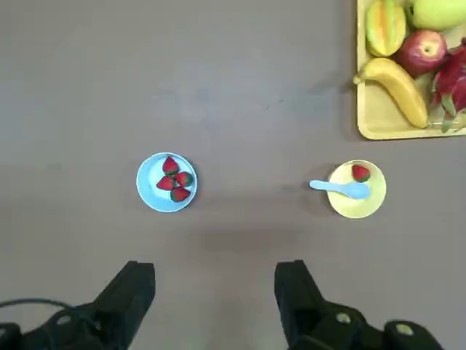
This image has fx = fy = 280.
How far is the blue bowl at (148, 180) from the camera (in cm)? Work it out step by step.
Physical span ≈ 12.0 cm
Opposite edges: (167, 152), (167, 212)
Span in pixels = 212 - 152 = 60 px
Distance = focal length · physical span / span in pixels = 280 · 12.0 / 60 = 56.0 cm
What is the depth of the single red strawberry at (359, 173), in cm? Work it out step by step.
Physical span ≈ 3.5 cm
Opposite edges: (352, 173), (370, 173)
Span in pixels = 370 - 352 = 18 px
Distance = focal length · physical span / span in pixels = 280 · 3.5 / 18 = 54.4 cm
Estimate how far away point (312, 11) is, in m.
0.561
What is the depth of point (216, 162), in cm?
60.1
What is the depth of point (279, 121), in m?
0.590
